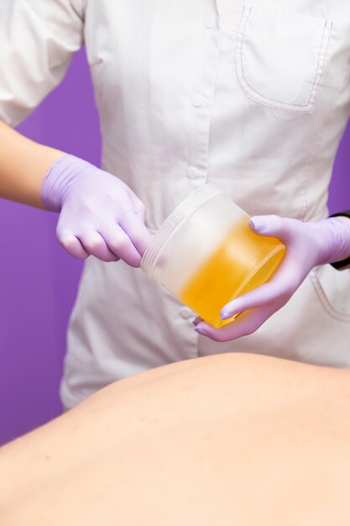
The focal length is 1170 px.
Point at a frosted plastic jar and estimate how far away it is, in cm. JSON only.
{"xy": [210, 253], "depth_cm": 105.7}
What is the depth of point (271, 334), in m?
1.350
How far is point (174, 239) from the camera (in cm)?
105.7
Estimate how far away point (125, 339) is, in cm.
139.8
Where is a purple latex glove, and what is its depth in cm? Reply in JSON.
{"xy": [95, 212], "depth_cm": 118.3}
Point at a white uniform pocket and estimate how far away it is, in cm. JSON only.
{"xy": [281, 57], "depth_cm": 127.6}
